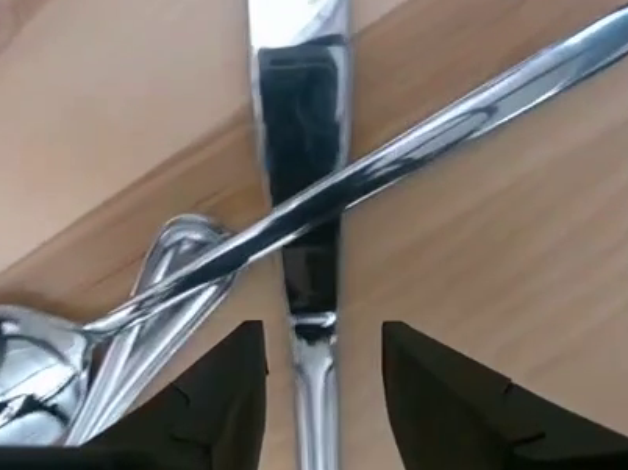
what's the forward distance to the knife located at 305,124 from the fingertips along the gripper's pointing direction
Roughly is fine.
12 millimetres.

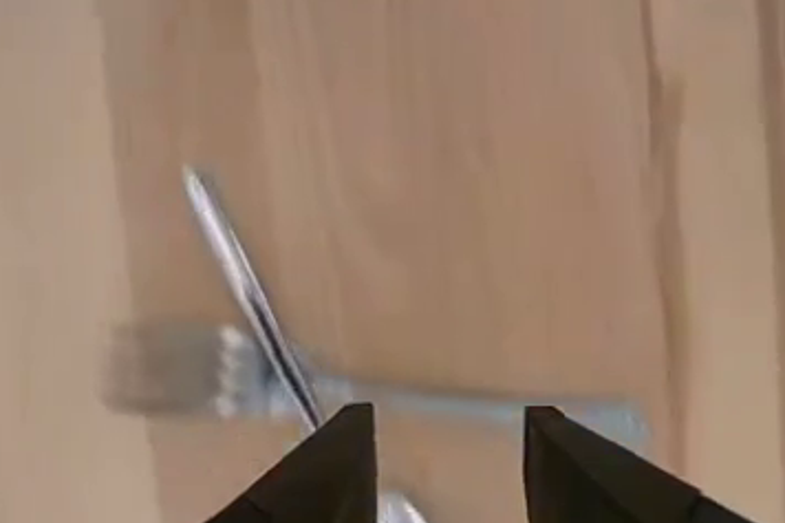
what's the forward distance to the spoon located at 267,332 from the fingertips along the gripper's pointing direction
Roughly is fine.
123 millimetres.

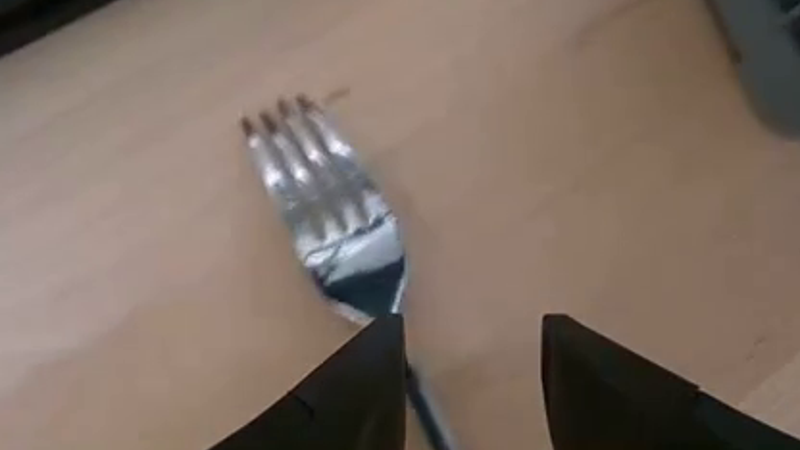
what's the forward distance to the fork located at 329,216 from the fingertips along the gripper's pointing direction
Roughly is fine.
30 millimetres.

